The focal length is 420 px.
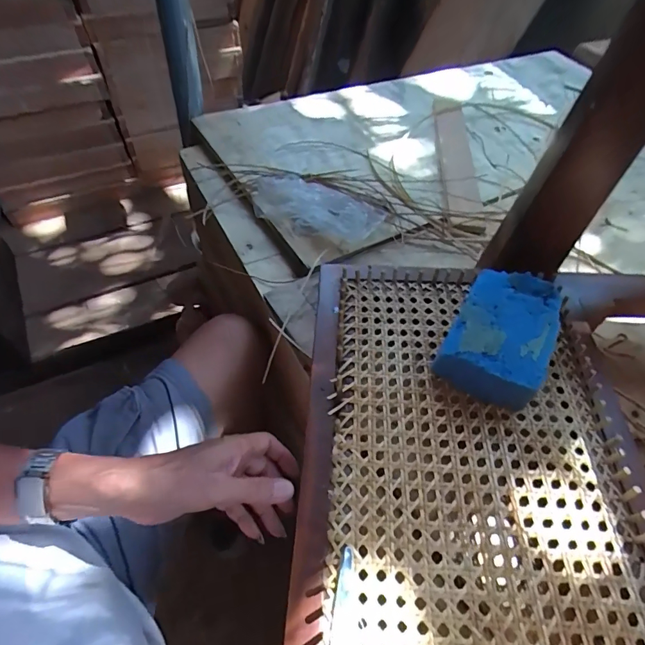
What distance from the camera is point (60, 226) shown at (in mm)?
1348

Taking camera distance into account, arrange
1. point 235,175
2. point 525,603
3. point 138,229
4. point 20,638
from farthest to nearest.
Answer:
1. point 138,229
2. point 235,175
3. point 525,603
4. point 20,638

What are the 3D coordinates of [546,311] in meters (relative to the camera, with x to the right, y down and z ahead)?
(0.218, -0.011, 0.408)

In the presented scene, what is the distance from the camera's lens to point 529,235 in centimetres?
46.9

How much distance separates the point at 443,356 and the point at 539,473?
0.128 meters

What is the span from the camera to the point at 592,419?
0.390m

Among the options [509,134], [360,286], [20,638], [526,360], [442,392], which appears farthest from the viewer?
[509,134]

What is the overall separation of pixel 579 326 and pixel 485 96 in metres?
0.760

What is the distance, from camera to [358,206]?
22.56 inches

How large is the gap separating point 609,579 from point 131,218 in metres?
1.451

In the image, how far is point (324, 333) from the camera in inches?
18.41

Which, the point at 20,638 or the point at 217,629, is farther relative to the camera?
the point at 217,629

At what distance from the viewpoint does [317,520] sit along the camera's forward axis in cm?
34.4

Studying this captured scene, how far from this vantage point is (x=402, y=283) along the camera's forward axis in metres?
0.500

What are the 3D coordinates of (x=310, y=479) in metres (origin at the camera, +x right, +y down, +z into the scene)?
(-0.010, 0.138, 0.367)

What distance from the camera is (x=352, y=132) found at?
0.792 m

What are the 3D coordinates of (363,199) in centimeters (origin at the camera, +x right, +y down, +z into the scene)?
(5.9, -17.7, 60.0)

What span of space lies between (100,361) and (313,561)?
91.8 cm

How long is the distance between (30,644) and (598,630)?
0.381 metres

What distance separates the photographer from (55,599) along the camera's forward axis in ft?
1.041

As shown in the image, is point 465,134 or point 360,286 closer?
point 360,286

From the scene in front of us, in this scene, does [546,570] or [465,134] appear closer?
[546,570]

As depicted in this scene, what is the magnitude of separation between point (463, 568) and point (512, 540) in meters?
0.046
